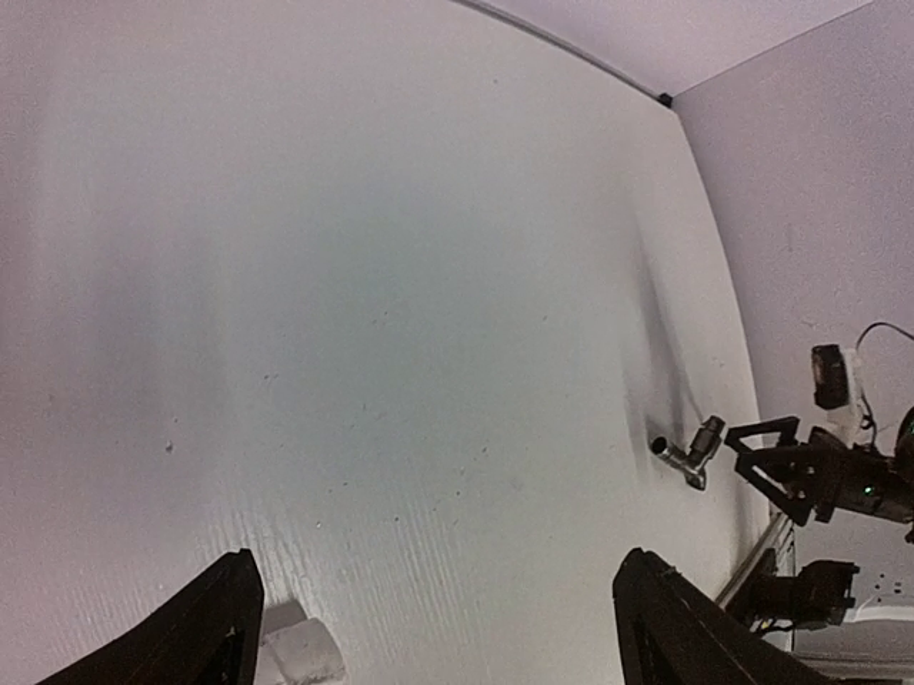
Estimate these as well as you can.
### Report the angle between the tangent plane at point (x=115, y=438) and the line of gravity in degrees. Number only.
90

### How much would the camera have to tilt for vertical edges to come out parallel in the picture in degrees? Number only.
50

